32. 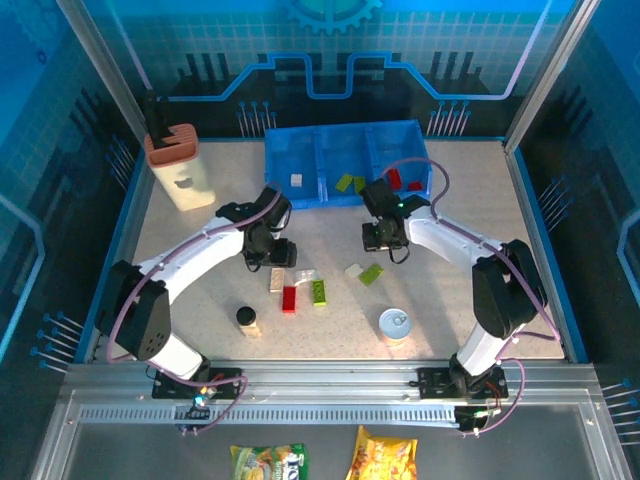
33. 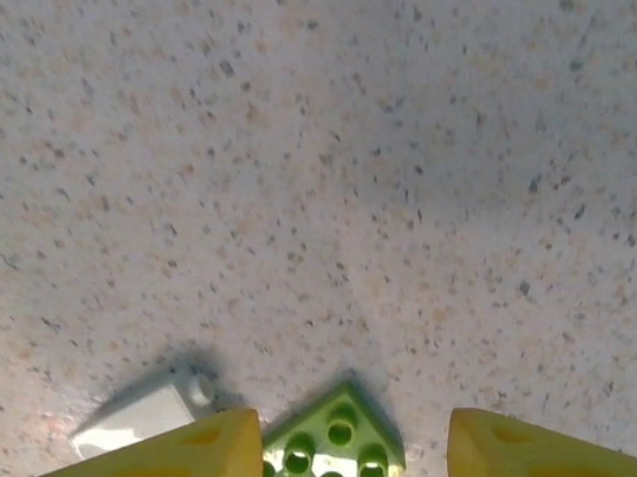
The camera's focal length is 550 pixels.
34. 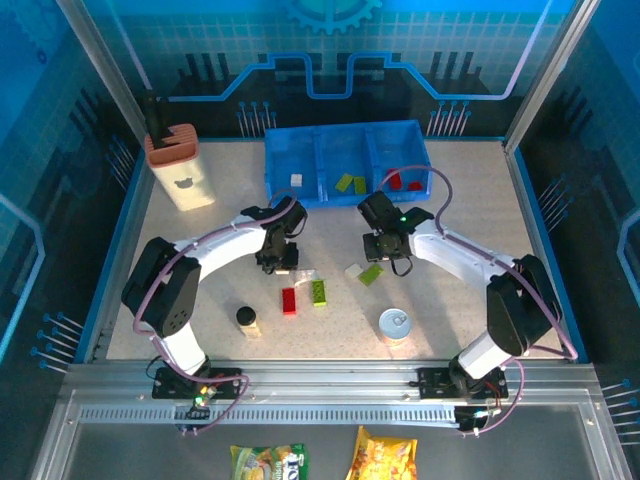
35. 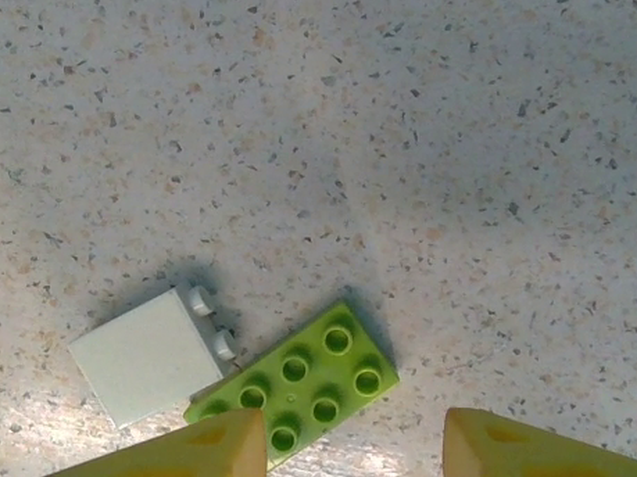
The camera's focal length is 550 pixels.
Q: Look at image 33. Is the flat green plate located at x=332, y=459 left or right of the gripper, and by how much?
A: Left 0.6 cm.
